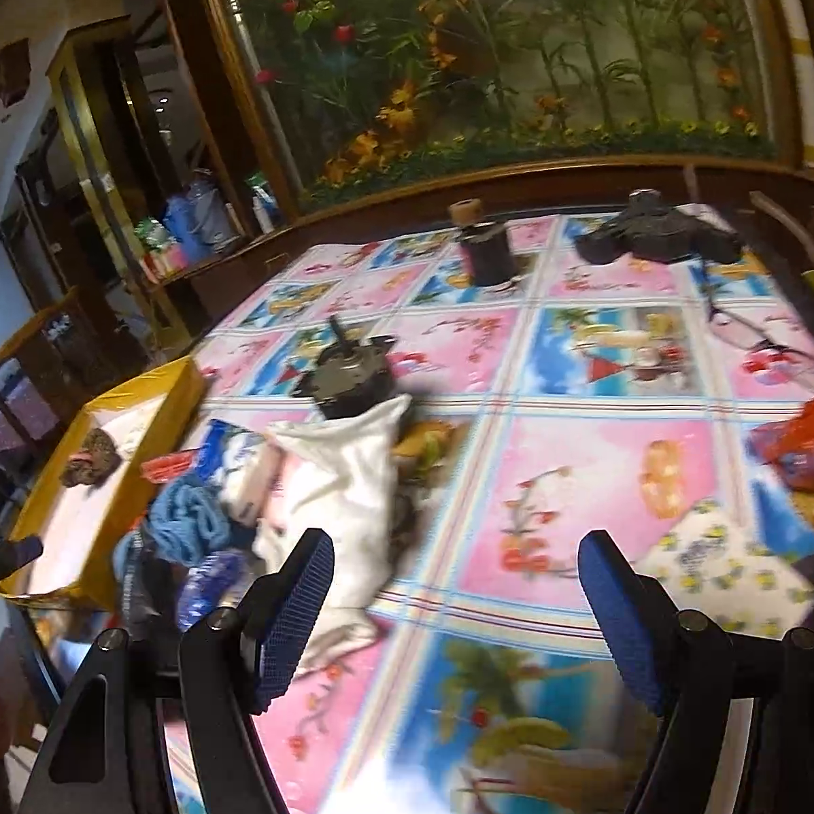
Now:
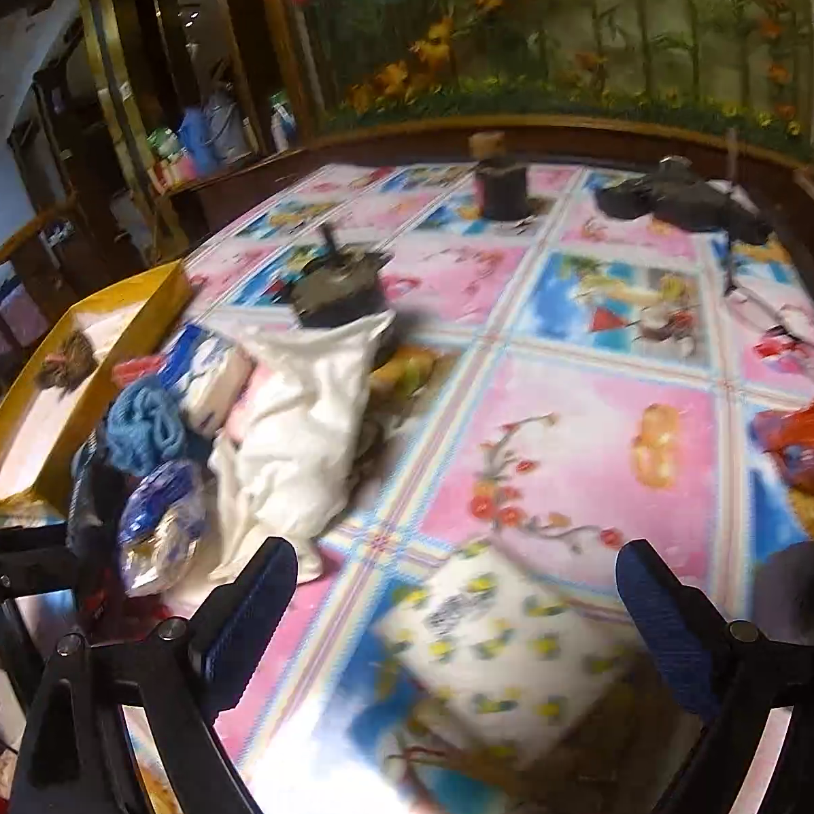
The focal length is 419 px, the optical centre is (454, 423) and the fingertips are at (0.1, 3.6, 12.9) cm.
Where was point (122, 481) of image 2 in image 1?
[171, 571]
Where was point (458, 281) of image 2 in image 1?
[460, 351]
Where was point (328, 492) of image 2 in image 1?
[371, 565]
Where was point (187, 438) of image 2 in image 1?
[231, 528]
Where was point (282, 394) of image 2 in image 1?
[317, 482]
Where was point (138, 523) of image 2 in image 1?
[196, 610]
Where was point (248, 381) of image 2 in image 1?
[280, 470]
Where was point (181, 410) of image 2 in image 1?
[222, 503]
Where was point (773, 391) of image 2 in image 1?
[766, 404]
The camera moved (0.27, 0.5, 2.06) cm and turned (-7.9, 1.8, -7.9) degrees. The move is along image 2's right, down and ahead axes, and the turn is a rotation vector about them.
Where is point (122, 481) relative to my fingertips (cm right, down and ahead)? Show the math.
In image 1: (171, 571)
Lens distortion: too large to triangulate
Depth ~ 16.9 cm
Right of the camera ~ -17.6 cm
Down from the camera ~ 3.1 cm
From the fingertips = (right, down, depth) - fingertips = (-17.6, 3.1, 16.9) - (0.1, 3.6, 12.9) = (-17.7, -0.5, 4.0) cm
Between the fingers? no
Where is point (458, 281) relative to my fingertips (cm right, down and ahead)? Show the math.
In image 1: (460, 351)
Lens distortion: too large to triangulate
Depth ~ 31.7 cm
Right of the camera ~ 0.4 cm
Down from the camera ~ -11.2 cm
From the fingertips = (right, down, depth) - fingertips = (0.4, -11.2, 31.7) - (0.1, 3.6, 12.9) = (0.3, -14.8, 18.8) cm
Between the fingers? no
